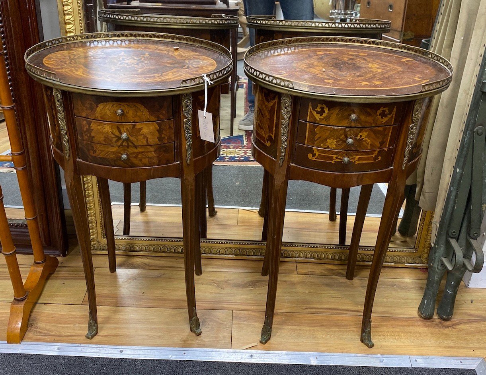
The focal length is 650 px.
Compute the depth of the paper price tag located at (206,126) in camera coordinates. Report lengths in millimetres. It's about 1381 millimetres away.
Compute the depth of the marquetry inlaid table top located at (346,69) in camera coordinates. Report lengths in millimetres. It's about 1436 millimetres away.
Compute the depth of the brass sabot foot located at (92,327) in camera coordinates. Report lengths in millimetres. It's about 1583 millimetres away.
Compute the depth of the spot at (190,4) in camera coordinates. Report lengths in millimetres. It's about 1784 millimetres away.
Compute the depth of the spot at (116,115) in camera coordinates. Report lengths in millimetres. It's about 1326 millimetres away.
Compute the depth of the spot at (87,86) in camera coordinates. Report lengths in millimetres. It's about 1291 millimetres away.
